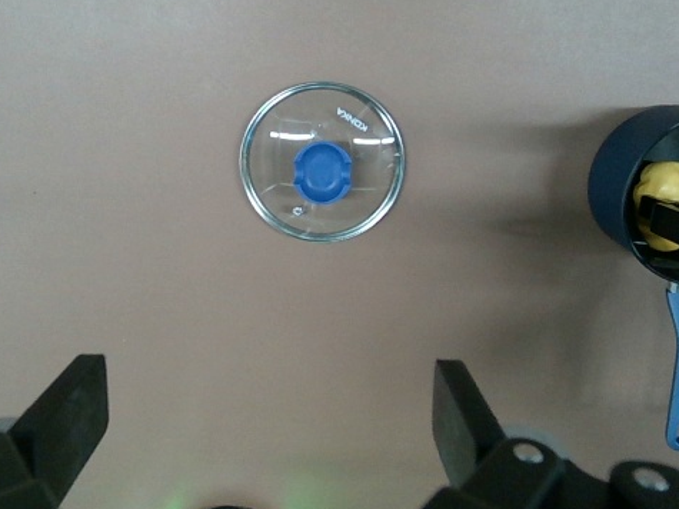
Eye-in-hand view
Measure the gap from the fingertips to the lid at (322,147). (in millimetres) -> 375 millimetres.
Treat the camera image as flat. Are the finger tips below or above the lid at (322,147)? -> Below.
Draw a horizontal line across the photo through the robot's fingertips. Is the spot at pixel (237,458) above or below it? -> Below.
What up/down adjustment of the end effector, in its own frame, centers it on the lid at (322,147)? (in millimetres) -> 62 millimetres up.
